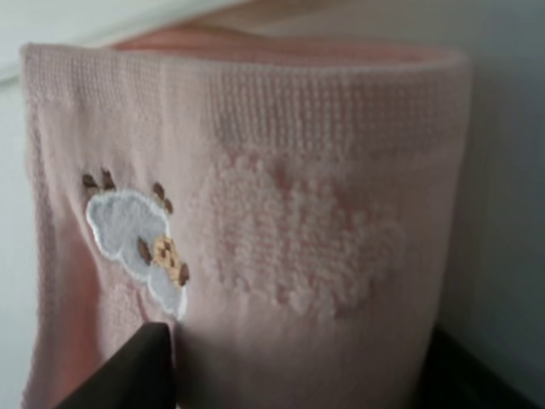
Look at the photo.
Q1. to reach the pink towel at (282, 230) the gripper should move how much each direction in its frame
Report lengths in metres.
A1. 0.002 metres to the left, then 0.035 metres up, then 0.017 metres back

